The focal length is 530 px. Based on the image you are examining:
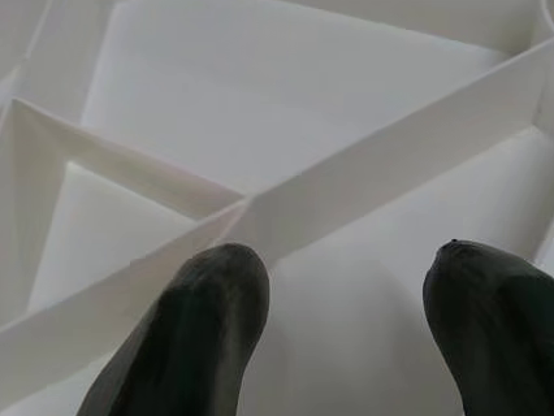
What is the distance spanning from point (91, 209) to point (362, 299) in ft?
0.314

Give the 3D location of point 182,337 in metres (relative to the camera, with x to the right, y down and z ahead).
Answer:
(-0.012, 0.017, 0.067)

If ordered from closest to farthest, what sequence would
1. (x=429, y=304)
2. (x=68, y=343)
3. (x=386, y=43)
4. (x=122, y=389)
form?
(x=122, y=389), (x=429, y=304), (x=68, y=343), (x=386, y=43)

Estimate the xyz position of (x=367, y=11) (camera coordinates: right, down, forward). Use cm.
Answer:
(3.3, -7.1, 19.1)

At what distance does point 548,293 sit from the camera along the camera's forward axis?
6.9 centimetres

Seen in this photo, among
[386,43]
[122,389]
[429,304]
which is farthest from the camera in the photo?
[386,43]

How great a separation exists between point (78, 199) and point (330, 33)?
10.6 cm

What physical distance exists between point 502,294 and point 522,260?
0.51 inches

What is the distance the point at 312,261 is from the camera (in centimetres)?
14.2

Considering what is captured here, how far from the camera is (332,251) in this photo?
144mm

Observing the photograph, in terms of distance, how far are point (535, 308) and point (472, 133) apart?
9.4cm

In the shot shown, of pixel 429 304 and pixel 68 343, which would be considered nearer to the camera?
pixel 429 304

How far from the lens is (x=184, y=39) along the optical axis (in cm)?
20.8

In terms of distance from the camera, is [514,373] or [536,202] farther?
[536,202]

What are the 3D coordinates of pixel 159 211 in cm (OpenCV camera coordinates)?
(-3.7, 0.1, 16.8)

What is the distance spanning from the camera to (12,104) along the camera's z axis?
179mm

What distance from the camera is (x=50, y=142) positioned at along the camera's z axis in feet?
0.609

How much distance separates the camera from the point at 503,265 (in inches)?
3.06

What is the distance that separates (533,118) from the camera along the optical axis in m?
0.156

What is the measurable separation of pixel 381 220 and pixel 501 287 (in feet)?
0.259

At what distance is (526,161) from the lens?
0.480 feet

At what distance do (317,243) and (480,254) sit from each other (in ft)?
0.220
